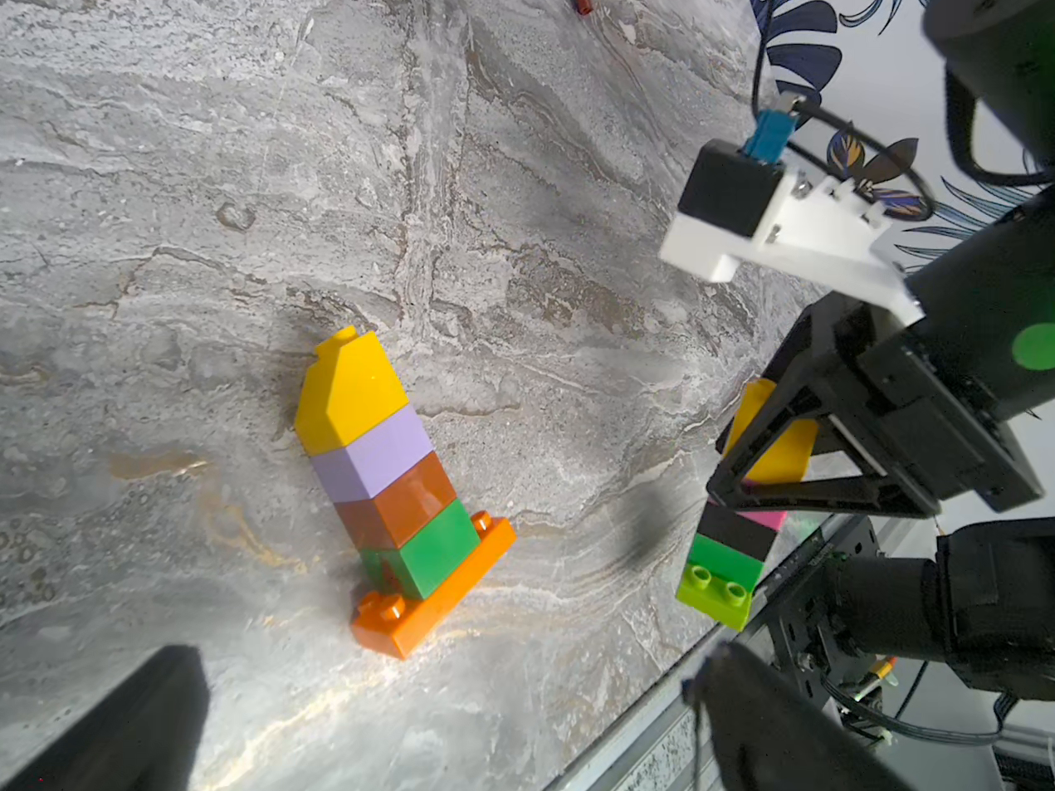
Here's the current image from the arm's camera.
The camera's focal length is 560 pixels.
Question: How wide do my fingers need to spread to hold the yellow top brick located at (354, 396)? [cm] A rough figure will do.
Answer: approx. 4 centimeters

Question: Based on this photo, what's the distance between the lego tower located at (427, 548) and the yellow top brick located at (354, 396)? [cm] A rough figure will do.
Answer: approx. 6 centimeters

